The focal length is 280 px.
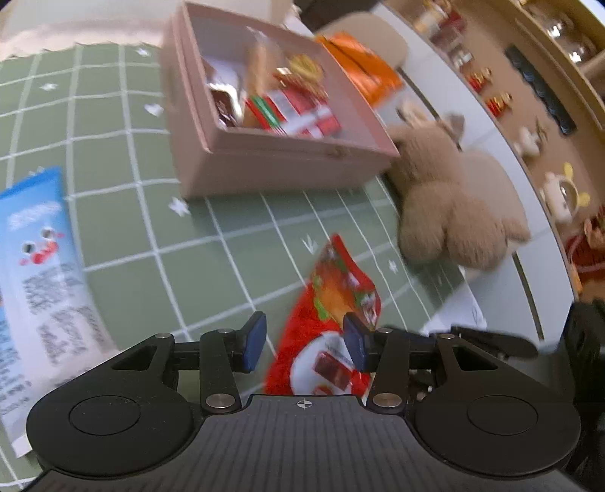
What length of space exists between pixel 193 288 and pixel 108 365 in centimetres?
9.8

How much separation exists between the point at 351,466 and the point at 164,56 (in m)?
0.315

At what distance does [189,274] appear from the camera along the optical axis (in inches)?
6.47

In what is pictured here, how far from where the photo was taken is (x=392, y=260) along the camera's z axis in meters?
0.296

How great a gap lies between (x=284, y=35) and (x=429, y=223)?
10.88 inches

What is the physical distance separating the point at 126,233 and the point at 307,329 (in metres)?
0.130

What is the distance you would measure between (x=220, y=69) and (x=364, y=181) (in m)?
0.207

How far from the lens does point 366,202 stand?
1.021 ft

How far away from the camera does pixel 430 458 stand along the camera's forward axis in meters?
0.040

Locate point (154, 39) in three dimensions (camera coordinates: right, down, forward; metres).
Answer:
(-0.168, -0.237, 0.218)

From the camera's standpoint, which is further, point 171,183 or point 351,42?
point 351,42

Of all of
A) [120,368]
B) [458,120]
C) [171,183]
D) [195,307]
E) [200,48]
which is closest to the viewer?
[120,368]

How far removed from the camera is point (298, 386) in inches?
5.88

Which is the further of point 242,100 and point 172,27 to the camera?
point 242,100

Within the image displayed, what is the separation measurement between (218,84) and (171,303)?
0.221 m

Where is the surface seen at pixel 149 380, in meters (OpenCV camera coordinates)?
(-0.041, 0.035, 0.062)

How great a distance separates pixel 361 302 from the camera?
0.217 meters

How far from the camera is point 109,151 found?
157mm

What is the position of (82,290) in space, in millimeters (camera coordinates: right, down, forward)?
(-115, 21, 113)

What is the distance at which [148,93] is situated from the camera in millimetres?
194

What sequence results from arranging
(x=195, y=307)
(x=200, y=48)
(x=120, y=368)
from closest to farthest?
1. (x=120, y=368)
2. (x=195, y=307)
3. (x=200, y=48)

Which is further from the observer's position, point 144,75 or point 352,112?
point 352,112

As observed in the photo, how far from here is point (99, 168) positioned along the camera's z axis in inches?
5.86
